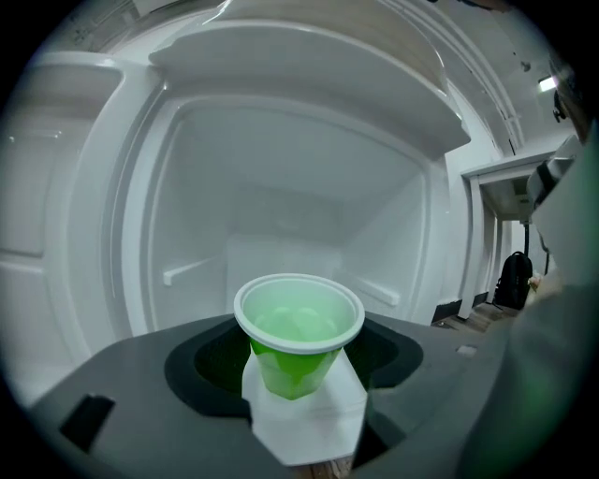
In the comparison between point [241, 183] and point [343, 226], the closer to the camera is point [241, 183].
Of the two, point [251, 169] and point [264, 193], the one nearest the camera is point [251, 169].
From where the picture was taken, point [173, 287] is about 3.8 in away.
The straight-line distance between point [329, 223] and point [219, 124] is 8.4 in.
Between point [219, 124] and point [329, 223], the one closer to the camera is point [219, 124].
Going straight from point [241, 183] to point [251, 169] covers 1.9 in.
